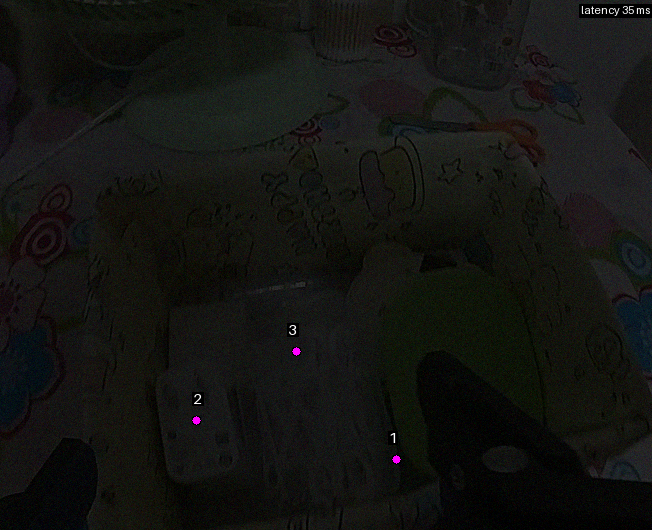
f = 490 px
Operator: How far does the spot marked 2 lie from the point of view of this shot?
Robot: Around 0.173 metres
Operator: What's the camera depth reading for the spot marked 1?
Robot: Around 0.192 metres
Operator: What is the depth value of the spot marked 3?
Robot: Around 0.213 metres
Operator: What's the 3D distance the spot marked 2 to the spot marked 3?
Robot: Around 0.057 metres
